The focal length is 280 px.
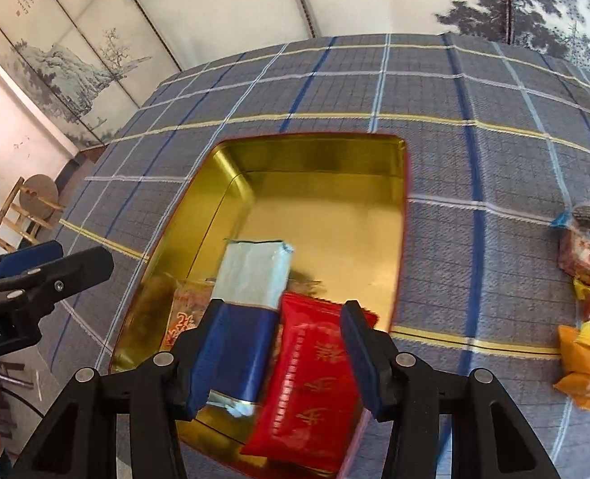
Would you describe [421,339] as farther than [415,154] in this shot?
No

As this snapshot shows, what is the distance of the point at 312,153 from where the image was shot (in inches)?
9.08

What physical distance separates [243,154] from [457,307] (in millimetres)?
225

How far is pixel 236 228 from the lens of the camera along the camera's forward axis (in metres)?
0.249

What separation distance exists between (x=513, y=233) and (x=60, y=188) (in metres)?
3.314

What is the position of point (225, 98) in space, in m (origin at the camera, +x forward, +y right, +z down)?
(0.402, -0.111, -0.232)

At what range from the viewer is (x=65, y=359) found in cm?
23.4

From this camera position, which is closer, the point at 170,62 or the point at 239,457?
the point at 239,457

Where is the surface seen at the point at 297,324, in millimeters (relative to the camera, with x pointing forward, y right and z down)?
(155, 1, 49)

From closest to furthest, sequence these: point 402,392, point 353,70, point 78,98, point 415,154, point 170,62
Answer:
point 402,392, point 415,154, point 353,70, point 170,62, point 78,98

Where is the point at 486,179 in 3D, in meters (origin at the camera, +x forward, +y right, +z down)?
(0.195, 0.167, -0.051)

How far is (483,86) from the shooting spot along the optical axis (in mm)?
253

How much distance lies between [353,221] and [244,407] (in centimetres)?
15.7

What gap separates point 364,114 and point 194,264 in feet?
0.782

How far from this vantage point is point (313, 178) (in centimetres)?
25.1

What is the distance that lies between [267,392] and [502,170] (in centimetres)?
26.0

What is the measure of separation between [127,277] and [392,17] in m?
0.724

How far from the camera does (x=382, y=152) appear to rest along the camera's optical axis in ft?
0.662

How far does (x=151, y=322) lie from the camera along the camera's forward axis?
19.7 cm

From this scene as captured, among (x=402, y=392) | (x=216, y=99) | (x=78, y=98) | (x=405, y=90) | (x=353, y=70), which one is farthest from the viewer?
(x=78, y=98)

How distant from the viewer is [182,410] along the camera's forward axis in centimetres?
6.1

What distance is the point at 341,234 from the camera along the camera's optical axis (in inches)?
8.46

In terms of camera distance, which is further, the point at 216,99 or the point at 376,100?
the point at 216,99
